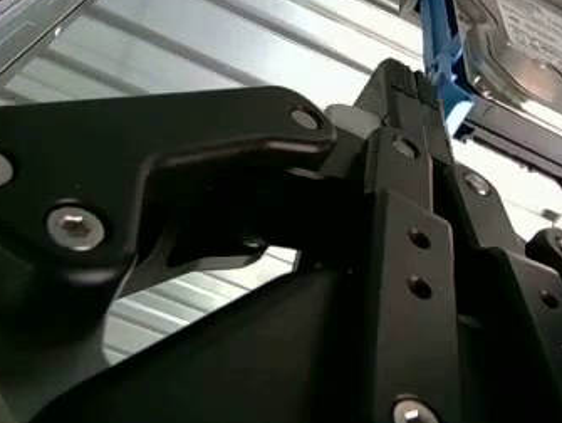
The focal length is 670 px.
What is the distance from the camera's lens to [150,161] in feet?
0.291

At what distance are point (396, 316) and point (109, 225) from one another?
0.034 meters

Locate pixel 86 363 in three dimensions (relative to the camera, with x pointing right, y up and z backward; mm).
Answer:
(-21, -16, -76)

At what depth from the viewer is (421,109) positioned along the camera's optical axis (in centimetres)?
14.7

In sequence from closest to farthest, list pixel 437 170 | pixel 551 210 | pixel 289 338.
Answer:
pixel 289 338
pixel 437 170
pixel 551 210

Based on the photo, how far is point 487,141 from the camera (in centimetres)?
22.1

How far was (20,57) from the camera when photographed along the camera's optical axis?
268mm

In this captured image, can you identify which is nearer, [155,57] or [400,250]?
[400,250]

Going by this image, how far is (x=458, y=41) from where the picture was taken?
0.229 meters

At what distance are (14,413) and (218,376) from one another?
0.76 inches

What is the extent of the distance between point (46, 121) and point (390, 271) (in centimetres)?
4.7

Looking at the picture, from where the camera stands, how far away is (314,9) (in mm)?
363

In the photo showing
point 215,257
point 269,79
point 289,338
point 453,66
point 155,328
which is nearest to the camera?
point 289,338

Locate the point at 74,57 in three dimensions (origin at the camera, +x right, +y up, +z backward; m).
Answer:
(-0.122, 0.092, -0.405)

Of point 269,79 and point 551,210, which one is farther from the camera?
point 551,210

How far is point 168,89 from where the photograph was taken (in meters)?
0.409

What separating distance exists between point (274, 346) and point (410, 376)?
1.6 cm

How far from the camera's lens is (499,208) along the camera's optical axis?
0.399 feet

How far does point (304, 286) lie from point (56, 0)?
257 mm

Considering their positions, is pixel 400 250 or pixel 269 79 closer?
pixel 400 250

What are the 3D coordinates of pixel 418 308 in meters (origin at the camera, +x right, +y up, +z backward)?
(0.017, -0.012, -0.082)

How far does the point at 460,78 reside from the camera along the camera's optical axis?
21.6 centimetres
